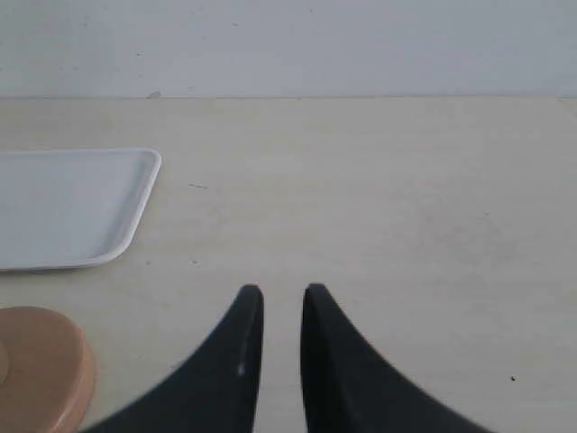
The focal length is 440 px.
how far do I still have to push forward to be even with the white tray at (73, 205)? around 32.3 cm
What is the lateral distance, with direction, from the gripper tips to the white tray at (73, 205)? left: 21.2 cm
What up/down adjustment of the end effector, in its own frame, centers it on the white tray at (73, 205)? down: 9.3 cm
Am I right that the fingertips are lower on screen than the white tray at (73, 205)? yes
